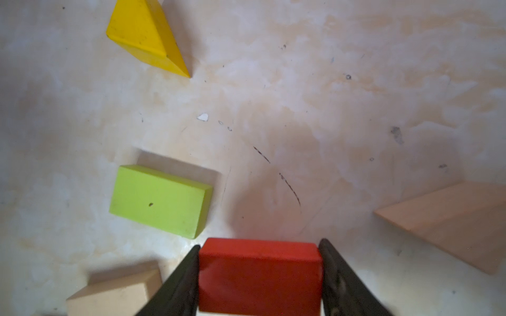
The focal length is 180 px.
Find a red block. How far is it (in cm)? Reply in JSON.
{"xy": [261, 278], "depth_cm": 8.0}
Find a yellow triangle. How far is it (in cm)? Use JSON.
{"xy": [139, 31], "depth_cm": 10.4}
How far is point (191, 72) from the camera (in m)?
0.130
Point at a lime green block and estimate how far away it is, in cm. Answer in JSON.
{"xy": [157, 199], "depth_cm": 11.3}
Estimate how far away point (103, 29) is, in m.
0.139
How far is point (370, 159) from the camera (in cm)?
11.6
